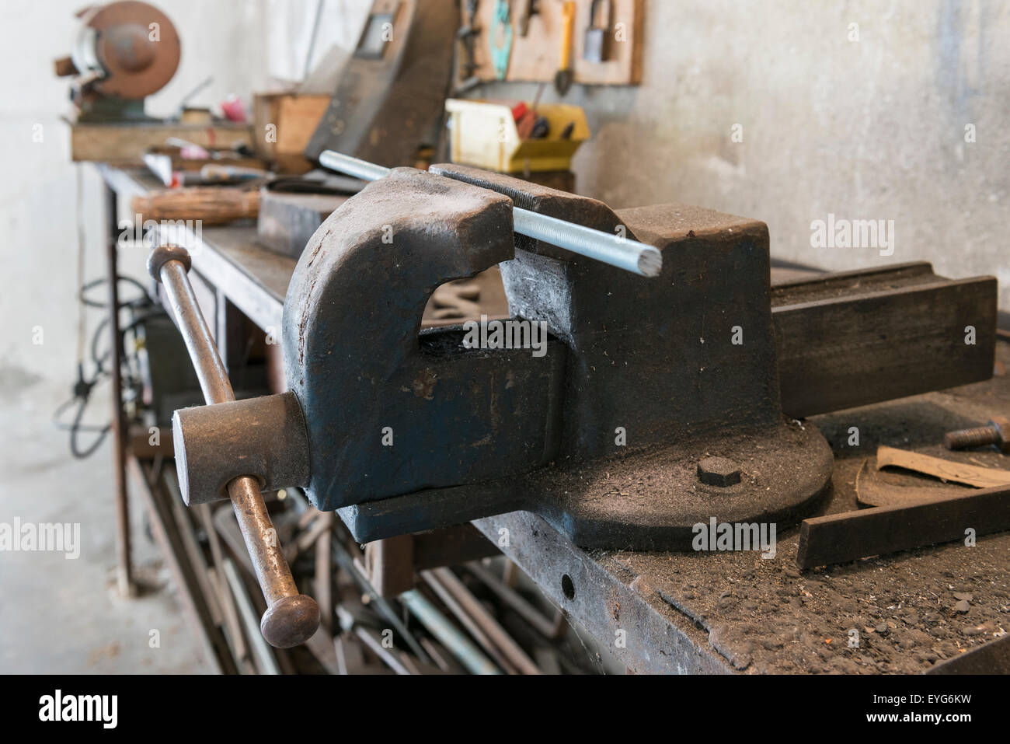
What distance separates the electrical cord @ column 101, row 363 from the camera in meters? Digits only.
2.32
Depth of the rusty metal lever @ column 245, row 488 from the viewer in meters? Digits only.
0.98
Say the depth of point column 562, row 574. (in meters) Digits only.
1.03
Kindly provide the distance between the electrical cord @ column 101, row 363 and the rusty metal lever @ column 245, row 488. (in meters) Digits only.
1.44
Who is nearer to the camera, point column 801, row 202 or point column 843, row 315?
point column 843, row 315
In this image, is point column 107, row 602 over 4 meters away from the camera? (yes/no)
No.
